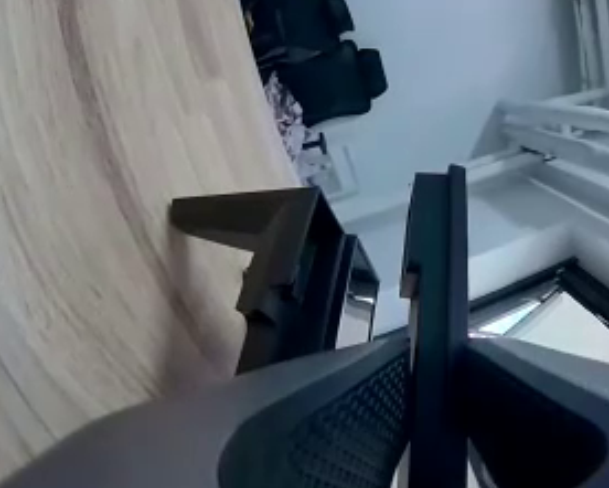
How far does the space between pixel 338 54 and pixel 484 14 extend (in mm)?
1159

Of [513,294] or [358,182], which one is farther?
[358,182]

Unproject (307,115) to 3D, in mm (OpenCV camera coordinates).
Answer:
(-11, -824, 2139)

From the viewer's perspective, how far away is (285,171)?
0.511m

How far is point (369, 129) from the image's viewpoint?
2302mm

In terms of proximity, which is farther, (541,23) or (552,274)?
(541,23)

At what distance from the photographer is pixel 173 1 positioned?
253mm

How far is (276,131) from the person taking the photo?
0.521m

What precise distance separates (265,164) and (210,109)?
0.439ft

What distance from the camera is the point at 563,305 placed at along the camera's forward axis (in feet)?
4.603

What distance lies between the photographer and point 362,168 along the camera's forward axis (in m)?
2.441

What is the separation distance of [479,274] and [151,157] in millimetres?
1615

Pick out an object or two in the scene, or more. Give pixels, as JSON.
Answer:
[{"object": "telephone handset", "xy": [437, 281]}]

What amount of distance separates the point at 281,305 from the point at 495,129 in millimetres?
2673

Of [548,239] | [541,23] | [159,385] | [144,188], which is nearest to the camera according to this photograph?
[159,385]

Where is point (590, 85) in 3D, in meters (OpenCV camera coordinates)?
(2.032, -1.157, 1.640)

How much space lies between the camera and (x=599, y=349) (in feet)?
3.620

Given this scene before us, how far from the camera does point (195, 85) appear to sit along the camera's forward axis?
27.3cm
